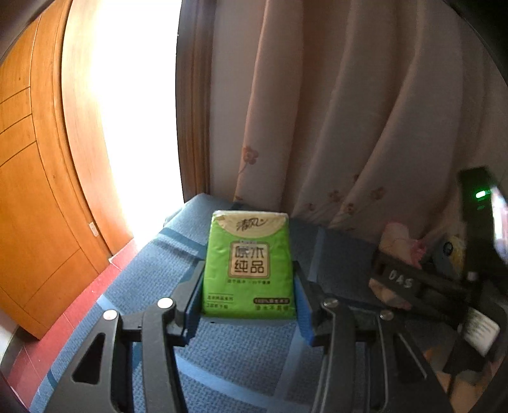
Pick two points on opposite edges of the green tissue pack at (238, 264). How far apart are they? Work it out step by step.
Real span ~ 4.8 cm
Edge pixels: (205, 264), (291, 264)
Apparent span = 291 - 205 = 86 px
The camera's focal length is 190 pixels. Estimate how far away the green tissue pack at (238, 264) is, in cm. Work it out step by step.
Depth = focal length * real span / apparent span = 190 * 4.8 / 86 = 10.6 cm
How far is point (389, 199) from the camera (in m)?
0.170
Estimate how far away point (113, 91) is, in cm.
55.6
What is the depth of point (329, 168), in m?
0.174
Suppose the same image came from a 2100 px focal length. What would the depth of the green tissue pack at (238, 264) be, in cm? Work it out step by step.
Depth = focal length * real span / apparent span = 2100 * 4.8 / 86 = 117.2 cm
